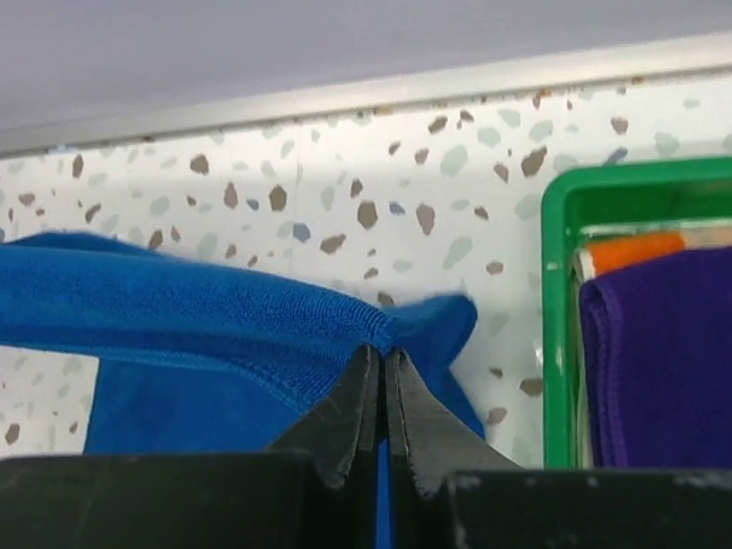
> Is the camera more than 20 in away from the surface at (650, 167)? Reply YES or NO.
NO
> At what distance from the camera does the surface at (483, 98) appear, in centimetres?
Approx. 36.1 cm
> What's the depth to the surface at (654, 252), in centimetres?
Approx. 26.3 cm
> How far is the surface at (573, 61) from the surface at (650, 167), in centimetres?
Approx. 12.1 cm
